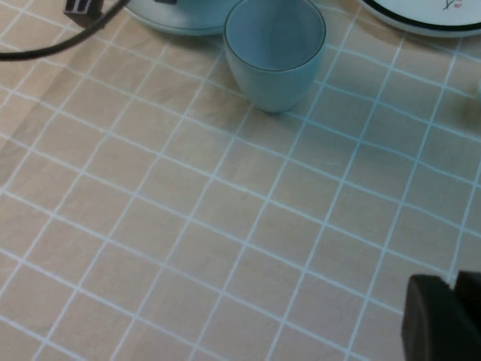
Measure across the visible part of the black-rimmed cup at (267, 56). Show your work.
Real size ≈ 6.7 cm
Edges: (226, 56), (322, 56)
Apparent size = 322 - 226 = 96 px
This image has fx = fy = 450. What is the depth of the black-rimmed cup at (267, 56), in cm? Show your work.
Depth = focal length * real size / apparent size = 450 * 6.7 / 96 = 31.4 cm
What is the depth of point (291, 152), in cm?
37.0
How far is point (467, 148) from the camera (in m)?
0.37
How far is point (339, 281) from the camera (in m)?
0.33
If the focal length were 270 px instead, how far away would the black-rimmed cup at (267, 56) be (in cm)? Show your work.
Depth = focal length * real size / apparent size = 270 * 6.7 / 96 = 18.8 cm
